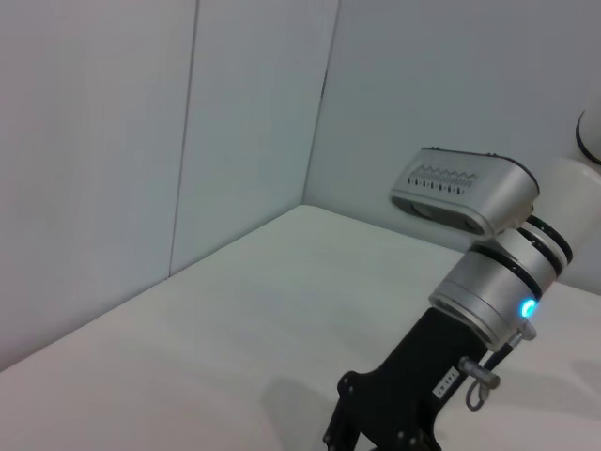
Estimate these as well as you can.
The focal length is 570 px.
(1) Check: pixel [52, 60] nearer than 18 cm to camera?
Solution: Nope.
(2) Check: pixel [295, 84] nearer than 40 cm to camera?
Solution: Nope.
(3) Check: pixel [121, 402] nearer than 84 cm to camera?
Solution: Yep.
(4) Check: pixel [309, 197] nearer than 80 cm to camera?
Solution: Nope.
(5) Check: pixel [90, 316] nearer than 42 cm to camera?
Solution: Nope.
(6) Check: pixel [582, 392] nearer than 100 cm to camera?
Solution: Yep.
